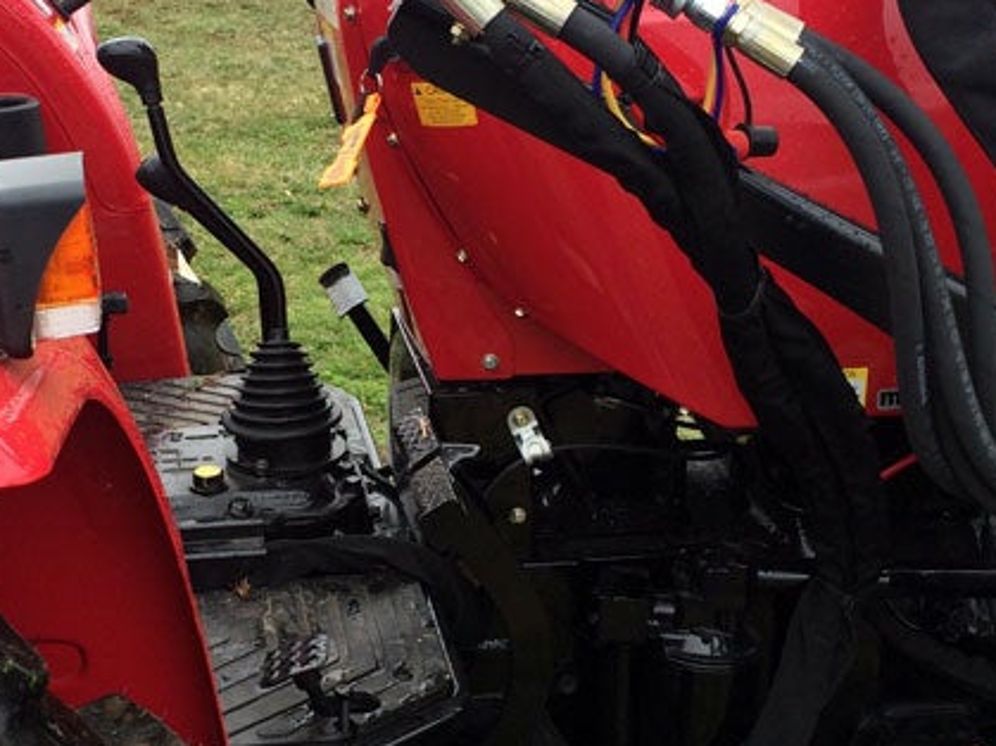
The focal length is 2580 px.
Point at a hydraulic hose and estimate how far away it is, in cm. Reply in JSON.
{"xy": [928, 321], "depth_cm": 180.2}
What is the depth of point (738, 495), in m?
2.150
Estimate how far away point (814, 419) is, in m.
1.915
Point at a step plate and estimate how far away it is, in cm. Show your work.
Pixel: (357, 664)
Edges: (215, 675), (452, 666)
Size in the image = √((452 - 215)² + (675 - 666)²) = 237 px
Actual size ≈ 20.0 cm
Distance = focal length × actual size / size in the image = 2580 × 20.0 / 237 = 217.7 cm
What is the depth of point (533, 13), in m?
1.713
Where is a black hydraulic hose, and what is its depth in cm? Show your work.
Pixel: (754, 305)
Edges: (588, 5), (868, 557)
Size in the image = √((868 - 588)² + (557 - 5)²) = 619 px
Actual size ≈ 45.0 cm
Distance = focal length × actual size / size in the image = 2580 × 45.0 / 619 = 187.6 cm
